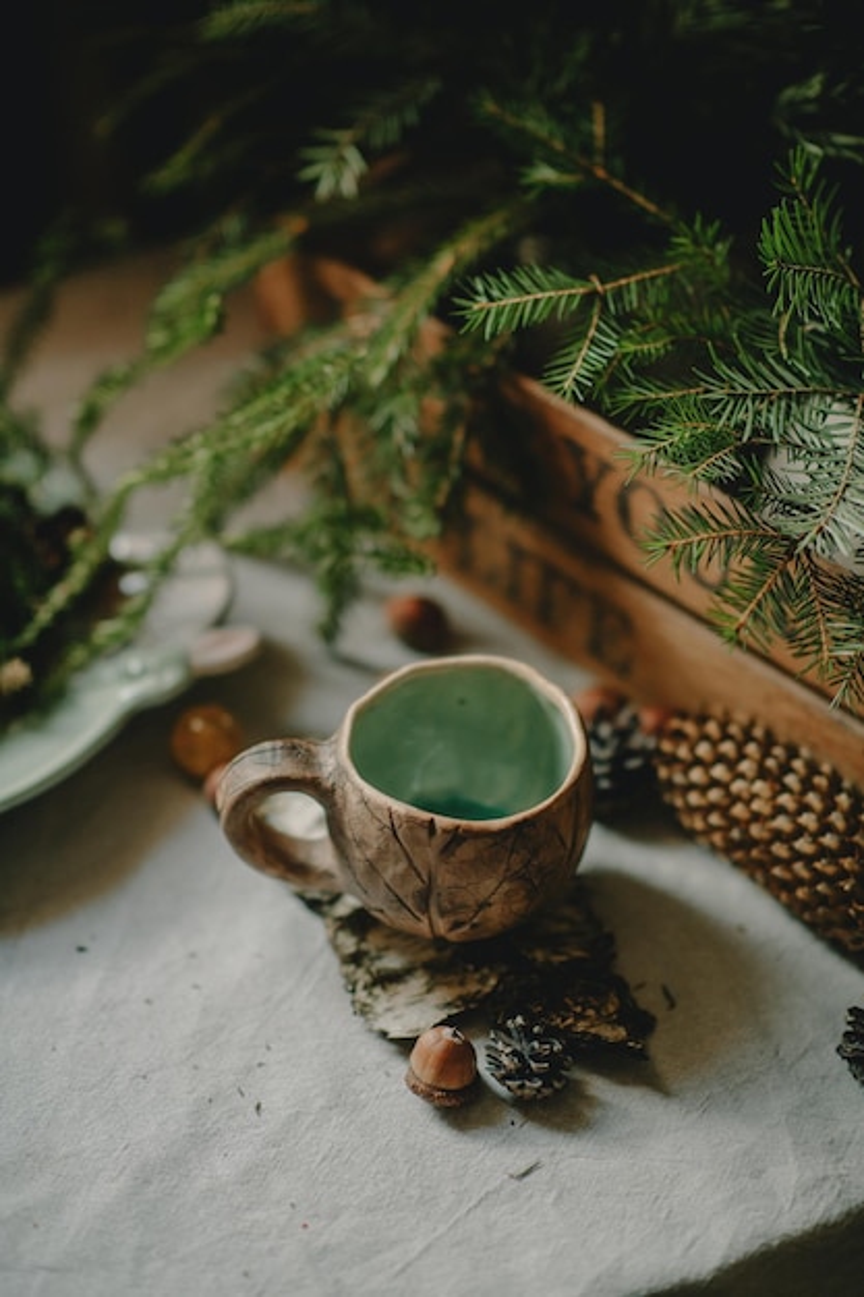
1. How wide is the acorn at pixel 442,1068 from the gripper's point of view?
Approx. 2.2 cm
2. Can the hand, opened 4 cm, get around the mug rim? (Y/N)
N
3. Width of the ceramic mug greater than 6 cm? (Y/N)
Y
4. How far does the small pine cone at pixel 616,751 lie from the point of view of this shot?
Approx. 65.1 cm
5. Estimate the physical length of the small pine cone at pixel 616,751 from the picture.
Approx. 4.4 cm
